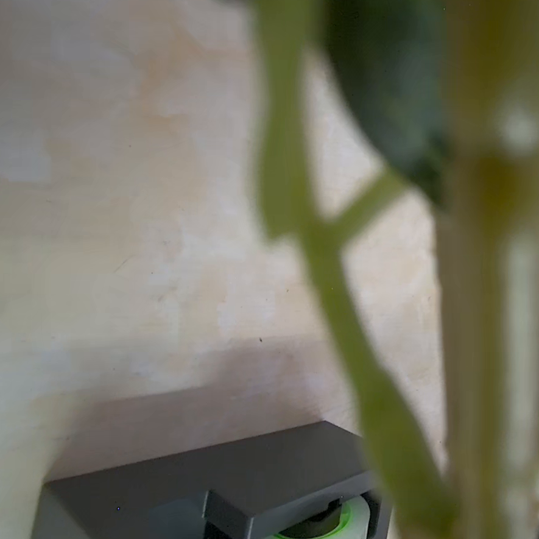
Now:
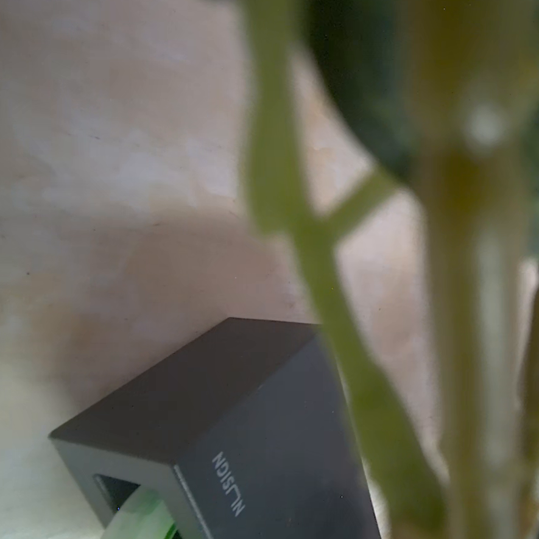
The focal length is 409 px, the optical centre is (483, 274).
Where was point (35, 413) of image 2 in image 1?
out of view
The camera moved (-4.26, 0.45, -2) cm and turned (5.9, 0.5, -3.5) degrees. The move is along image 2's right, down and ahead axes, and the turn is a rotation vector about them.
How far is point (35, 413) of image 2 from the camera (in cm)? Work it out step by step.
Match in image 1: out of view, so can't triangulate
Depth ≈ 10.9 cm
